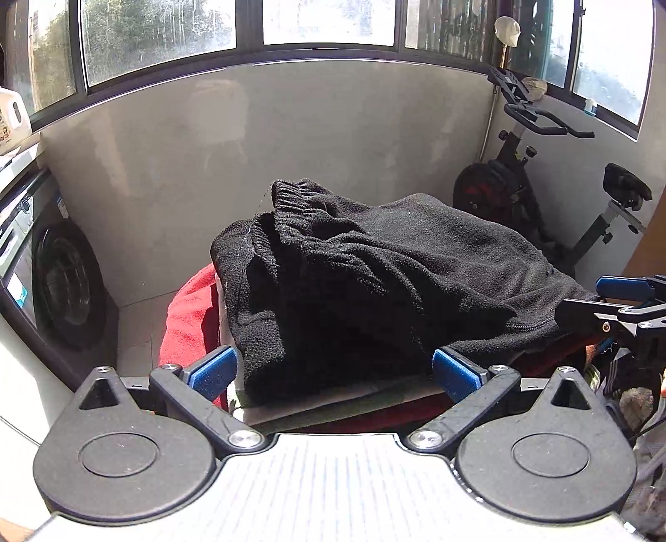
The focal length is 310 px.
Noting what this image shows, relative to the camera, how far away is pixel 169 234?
1269mm

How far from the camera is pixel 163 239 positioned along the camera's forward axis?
1270 millimetres

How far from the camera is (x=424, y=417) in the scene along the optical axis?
158mm

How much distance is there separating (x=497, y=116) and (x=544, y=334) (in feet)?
5.97

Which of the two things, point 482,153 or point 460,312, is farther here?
point 482,153

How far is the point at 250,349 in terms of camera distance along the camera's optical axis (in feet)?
0.45

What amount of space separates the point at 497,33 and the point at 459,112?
58.4cm

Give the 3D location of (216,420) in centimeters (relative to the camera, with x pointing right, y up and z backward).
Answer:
(-2.9, -3.5, -6.7)

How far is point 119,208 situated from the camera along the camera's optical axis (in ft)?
3.57

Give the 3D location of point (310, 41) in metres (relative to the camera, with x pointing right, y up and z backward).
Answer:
(-0.104, 1.058, -1.115)

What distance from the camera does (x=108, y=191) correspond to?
1.02 metres

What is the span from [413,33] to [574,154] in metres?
1.03

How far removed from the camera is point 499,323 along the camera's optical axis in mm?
176

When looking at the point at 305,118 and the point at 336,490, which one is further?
the point at 305,118

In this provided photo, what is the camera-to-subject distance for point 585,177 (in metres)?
1.10

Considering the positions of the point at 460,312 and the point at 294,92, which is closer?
the point at 460,312

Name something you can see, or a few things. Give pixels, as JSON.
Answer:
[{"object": "black fleece garment", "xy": [375, 284]}]

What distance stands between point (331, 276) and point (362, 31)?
5.060 feet
